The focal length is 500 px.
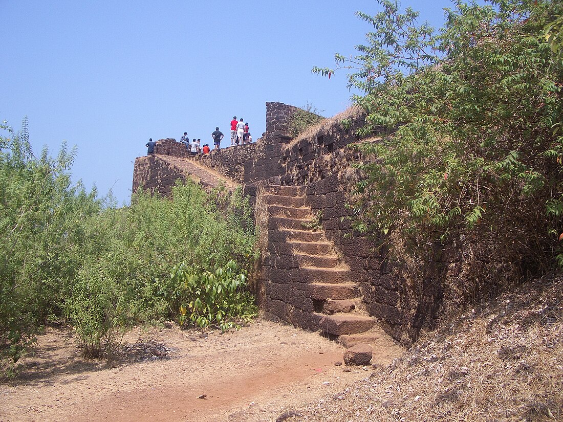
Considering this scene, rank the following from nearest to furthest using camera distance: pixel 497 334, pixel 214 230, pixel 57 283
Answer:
pixel 497 334 → pixel 57 283 → pixel 214 230

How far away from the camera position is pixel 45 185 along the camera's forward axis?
21.8 feet

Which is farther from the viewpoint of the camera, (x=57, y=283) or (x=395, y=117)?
(x=57, y=283)

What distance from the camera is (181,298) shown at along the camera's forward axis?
9.14m

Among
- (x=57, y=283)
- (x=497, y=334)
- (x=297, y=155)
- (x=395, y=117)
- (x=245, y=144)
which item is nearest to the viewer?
(x=497, y=334)

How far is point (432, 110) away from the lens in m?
5.38

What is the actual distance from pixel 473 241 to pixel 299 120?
11006 mm

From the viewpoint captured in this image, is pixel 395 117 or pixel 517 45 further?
pixel 395 117

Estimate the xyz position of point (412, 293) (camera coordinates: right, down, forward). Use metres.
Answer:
(1.73, 1.09, 6.59)

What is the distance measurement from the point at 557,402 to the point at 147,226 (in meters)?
8.71

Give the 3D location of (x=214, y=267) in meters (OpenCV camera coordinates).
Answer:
(-1.24, 1.06, 9.26)

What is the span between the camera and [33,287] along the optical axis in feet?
20.8

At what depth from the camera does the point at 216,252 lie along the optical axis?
923 cm

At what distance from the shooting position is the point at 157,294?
9.09 meters

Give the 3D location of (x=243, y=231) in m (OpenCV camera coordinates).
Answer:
(-0.75, 0.41, 10.00)

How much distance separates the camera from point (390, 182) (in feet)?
18.3

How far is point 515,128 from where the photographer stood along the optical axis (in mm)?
4699

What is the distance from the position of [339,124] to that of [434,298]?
6619 mm

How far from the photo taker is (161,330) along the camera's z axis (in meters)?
8.55

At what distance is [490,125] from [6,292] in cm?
567

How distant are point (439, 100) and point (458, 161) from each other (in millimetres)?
1111

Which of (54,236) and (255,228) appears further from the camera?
(255,228)

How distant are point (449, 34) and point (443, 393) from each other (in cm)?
368
